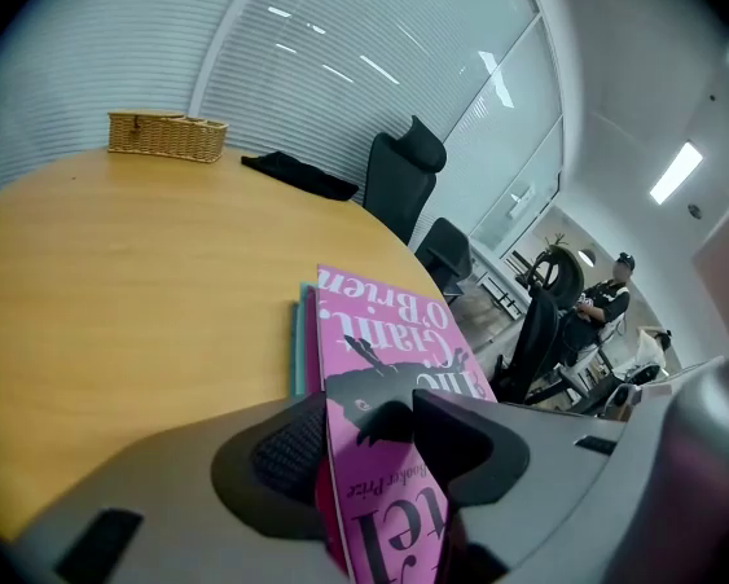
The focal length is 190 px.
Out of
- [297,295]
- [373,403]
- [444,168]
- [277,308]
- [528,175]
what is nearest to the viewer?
[373,403]

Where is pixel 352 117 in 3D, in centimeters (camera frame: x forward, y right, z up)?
(61.8, -4.8, 68.2)

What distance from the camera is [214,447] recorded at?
3.9cm

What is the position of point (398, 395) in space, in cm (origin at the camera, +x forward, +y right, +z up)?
(10.0, 1.9, -5.8)

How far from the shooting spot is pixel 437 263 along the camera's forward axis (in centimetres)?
106.5

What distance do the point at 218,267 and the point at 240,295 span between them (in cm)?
4.6

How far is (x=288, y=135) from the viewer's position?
572mm

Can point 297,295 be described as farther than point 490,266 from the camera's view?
No

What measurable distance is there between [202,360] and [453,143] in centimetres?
133.9

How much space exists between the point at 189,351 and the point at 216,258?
0.371 feet

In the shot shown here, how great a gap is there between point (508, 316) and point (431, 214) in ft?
10.794

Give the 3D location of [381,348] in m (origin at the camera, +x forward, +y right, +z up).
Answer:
(0.112, 0.010, -0.034)

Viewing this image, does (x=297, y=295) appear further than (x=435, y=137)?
No

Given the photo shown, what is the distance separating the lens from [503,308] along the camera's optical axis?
132.19 inches

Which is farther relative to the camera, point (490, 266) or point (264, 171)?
point (490, 266)

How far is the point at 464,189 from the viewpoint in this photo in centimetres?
125.1

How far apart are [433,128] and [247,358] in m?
1.168

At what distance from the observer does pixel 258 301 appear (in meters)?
0.177

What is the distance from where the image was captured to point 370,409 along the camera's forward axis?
0.092 meters

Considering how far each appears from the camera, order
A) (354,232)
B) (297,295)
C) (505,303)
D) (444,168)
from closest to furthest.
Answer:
(297,295), (354,232), (444,168), (505,303)

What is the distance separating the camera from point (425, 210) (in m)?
1.230

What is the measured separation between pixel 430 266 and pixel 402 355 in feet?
3.462

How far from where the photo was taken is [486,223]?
1.811m
